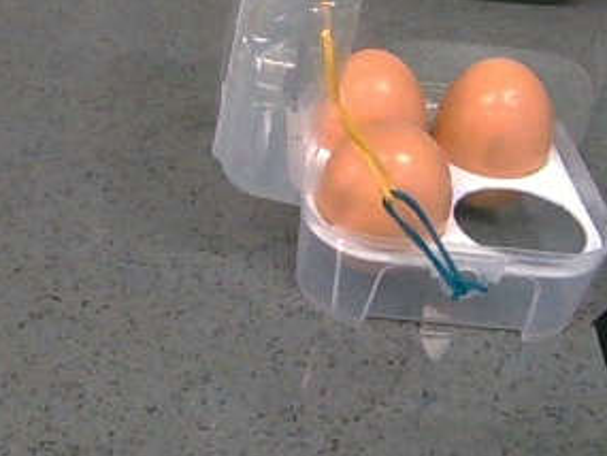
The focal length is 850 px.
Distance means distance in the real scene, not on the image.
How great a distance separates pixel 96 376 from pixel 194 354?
0.105ft

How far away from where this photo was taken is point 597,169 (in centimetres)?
40.2

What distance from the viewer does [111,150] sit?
359 mm

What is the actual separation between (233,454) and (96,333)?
0.061 meters

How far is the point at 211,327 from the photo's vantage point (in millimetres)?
287

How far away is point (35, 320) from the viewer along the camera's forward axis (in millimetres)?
277

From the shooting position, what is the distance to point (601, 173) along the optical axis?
0.399 meters

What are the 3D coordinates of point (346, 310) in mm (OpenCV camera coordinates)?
(14, 27, 299)

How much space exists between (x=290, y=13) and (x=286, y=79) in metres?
0.023

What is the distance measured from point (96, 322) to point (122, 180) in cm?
8.1

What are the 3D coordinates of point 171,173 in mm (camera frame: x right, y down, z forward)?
(-55, -22, 350)

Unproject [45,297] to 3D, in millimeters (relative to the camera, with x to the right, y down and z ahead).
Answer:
(-88, 24, 286)

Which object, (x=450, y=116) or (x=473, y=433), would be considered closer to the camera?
(x=473, y=433)

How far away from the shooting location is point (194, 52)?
0.437m

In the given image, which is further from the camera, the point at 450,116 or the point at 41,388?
the point at 450,116

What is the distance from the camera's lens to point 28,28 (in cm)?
43.7

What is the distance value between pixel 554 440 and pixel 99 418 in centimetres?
13.6

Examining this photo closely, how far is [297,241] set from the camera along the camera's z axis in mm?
326

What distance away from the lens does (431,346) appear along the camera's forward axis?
29.7cm

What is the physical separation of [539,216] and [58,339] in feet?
0.562

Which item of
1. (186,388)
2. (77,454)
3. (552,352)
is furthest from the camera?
(552,352)

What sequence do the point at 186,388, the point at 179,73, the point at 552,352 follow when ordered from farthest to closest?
the point at 179,73
the point at 552,352
the point at 186,388

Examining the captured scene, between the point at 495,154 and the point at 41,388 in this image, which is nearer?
the point at 41,388
